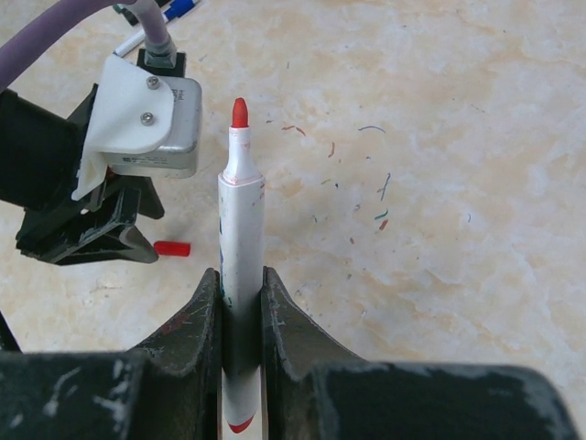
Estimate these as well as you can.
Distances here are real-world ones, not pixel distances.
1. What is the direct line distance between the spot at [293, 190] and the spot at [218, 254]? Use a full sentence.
Going straight from the spot at [293, 190] to the spot at [218, 254] covers 0.084 metres.
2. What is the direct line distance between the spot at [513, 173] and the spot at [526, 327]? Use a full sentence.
Going straight from the spot at [513, 173] to the spot at [526, 327] covers 0.115 metres.
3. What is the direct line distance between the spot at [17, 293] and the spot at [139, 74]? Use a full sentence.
Going straight from the spot at [17, 293] to the spot at [139, 74] covers 0.299 metres.
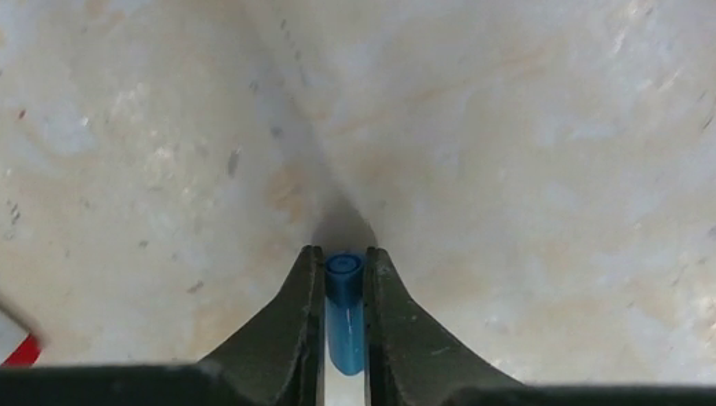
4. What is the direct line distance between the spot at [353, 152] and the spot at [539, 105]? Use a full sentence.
Going straight from the spot at [353, 152] to the spot at [539, 105] covers 0.043 metres.
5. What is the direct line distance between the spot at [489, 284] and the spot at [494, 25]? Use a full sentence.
Going straight from the spot at [489, 284] to the spot at [494, 25] covers 0.066 metres.
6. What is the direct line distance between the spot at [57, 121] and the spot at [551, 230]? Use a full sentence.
Going straight from the spot at [57, 121] to the spot at [551, 230] covers 0.122 metres.
